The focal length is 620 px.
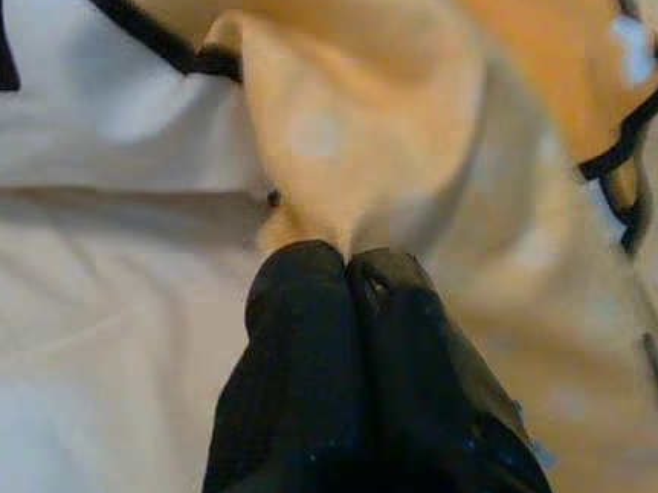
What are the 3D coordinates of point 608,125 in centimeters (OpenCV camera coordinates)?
(8.8, -3.8, 19.8)

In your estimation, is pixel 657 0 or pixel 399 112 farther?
pixel 657 0

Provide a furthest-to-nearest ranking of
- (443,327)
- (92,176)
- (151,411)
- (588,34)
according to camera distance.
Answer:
1. (588,34)
2. (151,411)
3. (92,176)
4. (443,327)

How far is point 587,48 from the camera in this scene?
21.2 centimetres

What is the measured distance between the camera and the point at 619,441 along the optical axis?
0.535 feet

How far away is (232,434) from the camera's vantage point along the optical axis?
6.4 cm

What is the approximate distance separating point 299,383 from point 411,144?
0.214 ft

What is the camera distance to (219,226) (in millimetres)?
187

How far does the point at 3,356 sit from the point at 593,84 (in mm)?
195

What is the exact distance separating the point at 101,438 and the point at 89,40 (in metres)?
0.100

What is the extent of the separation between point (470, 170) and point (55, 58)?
83 millimetres

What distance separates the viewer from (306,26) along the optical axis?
0.396ft

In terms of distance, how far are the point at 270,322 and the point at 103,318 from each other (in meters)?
0.113

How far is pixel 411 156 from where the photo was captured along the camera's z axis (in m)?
0.115

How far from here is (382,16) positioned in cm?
11.6

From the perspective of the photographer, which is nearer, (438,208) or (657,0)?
(438,208)

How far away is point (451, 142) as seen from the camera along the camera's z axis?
117 mm

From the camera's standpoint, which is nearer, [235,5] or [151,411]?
[235,5]

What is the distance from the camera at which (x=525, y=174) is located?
5.65 inches

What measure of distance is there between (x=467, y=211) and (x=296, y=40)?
4.8 centimetres

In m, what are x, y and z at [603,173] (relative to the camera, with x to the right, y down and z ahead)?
(0.083, -0.022, 0.191)

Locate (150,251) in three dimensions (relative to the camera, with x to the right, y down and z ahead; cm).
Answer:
(-5.3, 0.1, 18.1)

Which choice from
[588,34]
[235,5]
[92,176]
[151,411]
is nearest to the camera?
[235,5]
